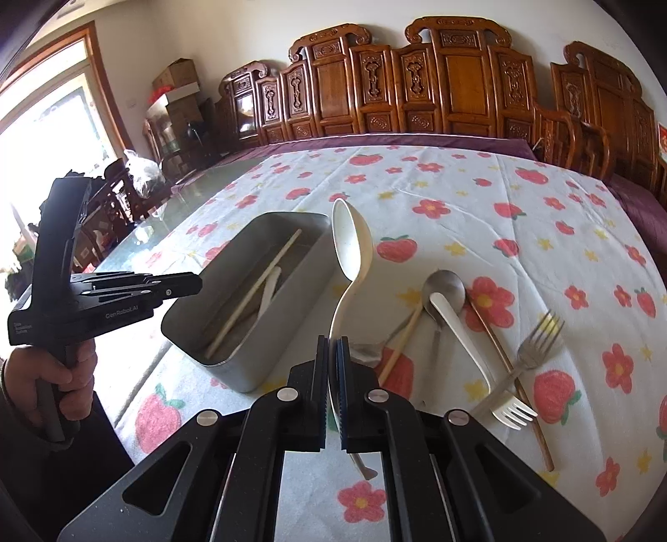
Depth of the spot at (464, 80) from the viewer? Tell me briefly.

77.7 centimetres from the camera.

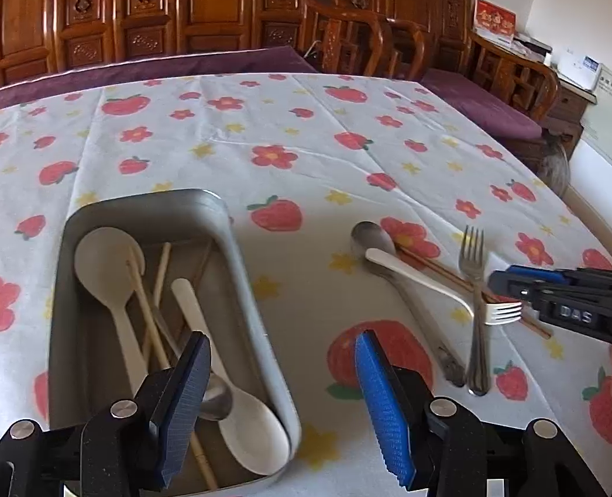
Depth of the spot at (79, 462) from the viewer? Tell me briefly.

6.0 centimetres from the camera.

